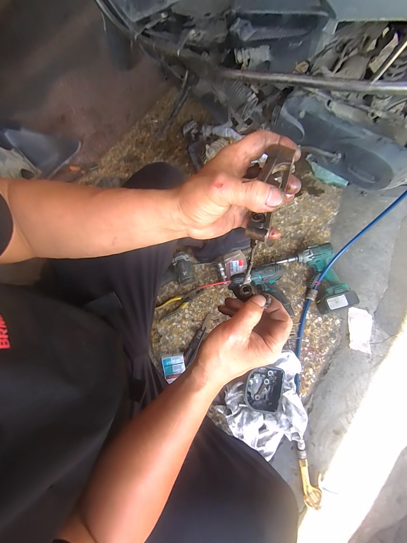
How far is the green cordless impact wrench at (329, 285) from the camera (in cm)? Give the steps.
Edges: (307, 247), (340, 311)
True size parallel to the image plane: about 24.5 cm
Apparent size = sqrt((340 - 307)^2 + (311 - 247)^2) = 72 px
Focal length: about 220 px
Distance = focal length * true size / apparent size = 220 * 24.5 / 72 = 74.9 cm
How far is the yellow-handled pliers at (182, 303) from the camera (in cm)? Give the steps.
Edges: (160, 319), (202, 290)
True size parallel to the image plane: about 18.2 cm
Apparent size = sqrt((202 - 160)^2 + (319 - 290)^2) = 51 px
Distance = focal length * true size / apparent size = 220 * 18.2 / 51 = 78.5 cm
